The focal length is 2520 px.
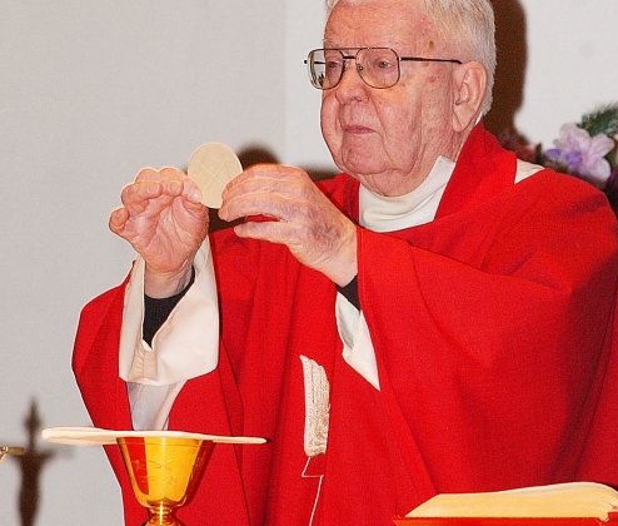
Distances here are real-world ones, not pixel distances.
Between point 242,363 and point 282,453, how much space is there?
1.23 feet

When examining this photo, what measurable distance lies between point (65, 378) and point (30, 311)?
362mm

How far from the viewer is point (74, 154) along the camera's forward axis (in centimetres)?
1070

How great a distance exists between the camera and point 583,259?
5.69 meters

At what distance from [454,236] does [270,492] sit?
793 mm

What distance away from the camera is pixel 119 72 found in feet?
35.2

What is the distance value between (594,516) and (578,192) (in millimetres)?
2988

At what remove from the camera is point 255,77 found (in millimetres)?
10604

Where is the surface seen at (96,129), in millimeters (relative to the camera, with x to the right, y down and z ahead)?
(-901, -566, 10702)

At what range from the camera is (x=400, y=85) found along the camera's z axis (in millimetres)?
6323

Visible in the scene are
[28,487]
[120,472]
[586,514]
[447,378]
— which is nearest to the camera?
[586,514]

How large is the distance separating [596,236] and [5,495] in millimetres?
4950

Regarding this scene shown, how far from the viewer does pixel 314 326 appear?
6445 mm

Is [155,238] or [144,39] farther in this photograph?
[144,39]

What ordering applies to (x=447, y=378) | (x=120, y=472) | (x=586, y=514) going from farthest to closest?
(x=120, y=472)
(x=447, y=378)
(x=586, y=514)

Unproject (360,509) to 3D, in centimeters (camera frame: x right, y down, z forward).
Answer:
(12, 56, 576)

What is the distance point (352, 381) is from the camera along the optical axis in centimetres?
595

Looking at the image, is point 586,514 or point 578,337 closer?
point 586,514

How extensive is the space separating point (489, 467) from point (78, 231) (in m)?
5.55

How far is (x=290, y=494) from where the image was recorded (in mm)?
6174

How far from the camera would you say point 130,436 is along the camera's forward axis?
4385mm

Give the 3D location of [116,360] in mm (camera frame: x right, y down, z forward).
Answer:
(-459, 232, 6021)

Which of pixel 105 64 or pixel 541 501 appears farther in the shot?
pixel 105 64
